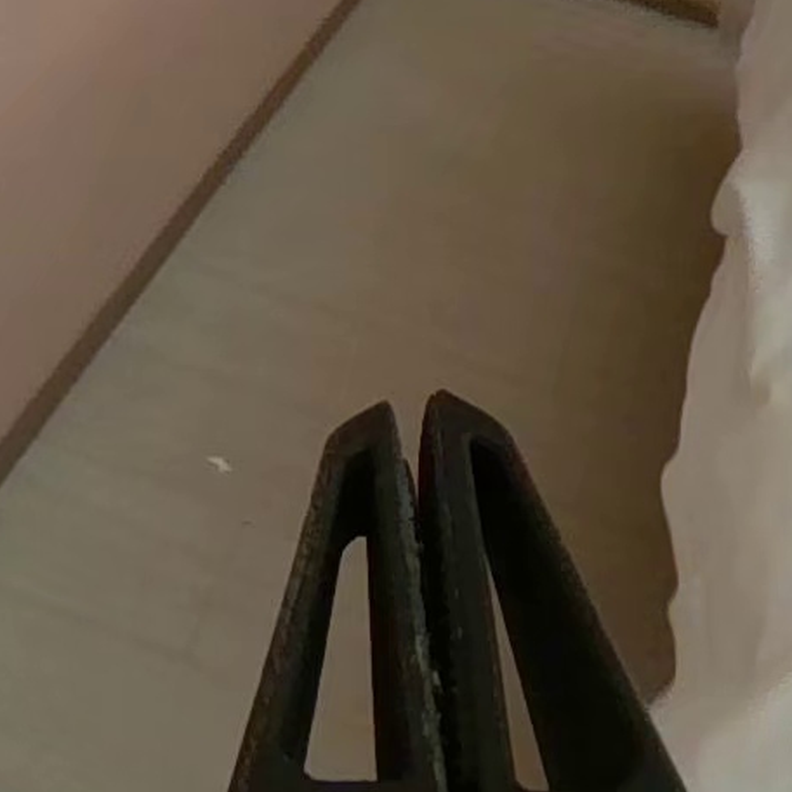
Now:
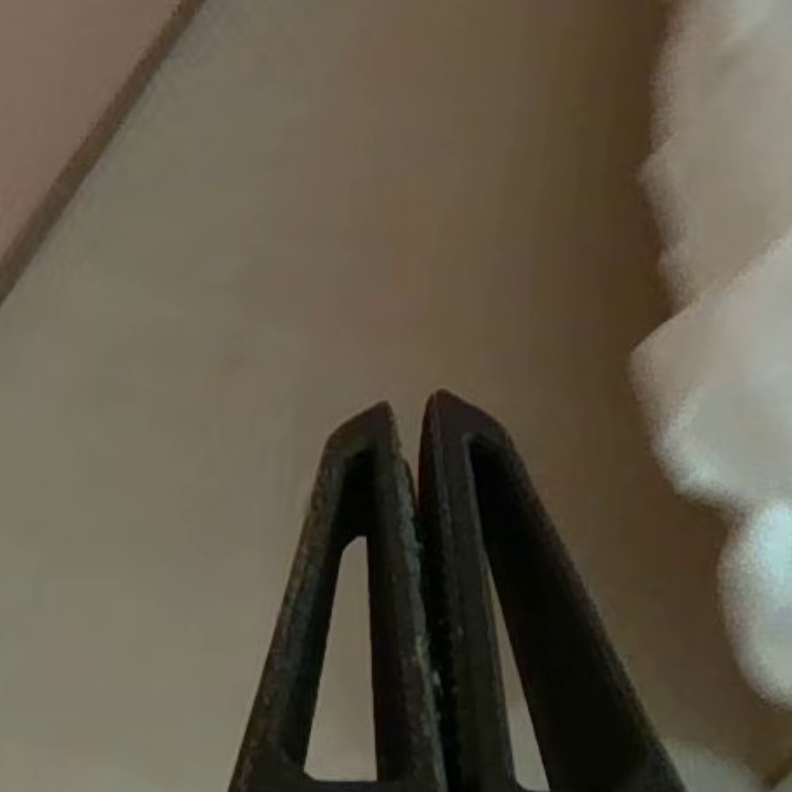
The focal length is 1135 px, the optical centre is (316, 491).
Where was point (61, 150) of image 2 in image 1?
[61, 339]
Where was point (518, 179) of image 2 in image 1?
[552, 365]
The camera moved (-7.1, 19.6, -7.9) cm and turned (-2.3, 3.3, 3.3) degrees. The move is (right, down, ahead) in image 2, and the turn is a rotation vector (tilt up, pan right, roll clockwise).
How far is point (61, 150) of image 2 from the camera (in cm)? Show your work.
In image 1: (61, 339)
Lens distortion: small
With the camera's turn undone = (61, 339) rotated by (2.3, -3.3, -3.3) degrees = (-20, 307)
Disparity in y = 307 - 150 = 157 px
Pixels from centre = 307 - 491 = -184 px
Depth = (focal length · move down - pixels from centre · move ahead) / disparity = (1135 · 19.6 - (-184) · (-7.9)) / 157 = (22246 - 1453.6) / 157 = 20792.4 / 157 = 132.4 cm
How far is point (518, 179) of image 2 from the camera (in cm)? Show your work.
In image 1: (552, 365)
Lens distortion: small
With the camera's turn undone = (552, 365) rotated by (2.3, -3.3, -3.3) degrees = (477, 309)
Disparity in y = 309 - 179 = 130 px
Pixels from centre = 309 - 491 = -182 px
Depth = (focal length · move down - pixels from centre · move ahead) / disparity = (1135 · 19.6 - (-182) · (-7.9)) / 130 = (22246 - 1437.8) / 130 = 20808.2 / 130 = 160.1 cm
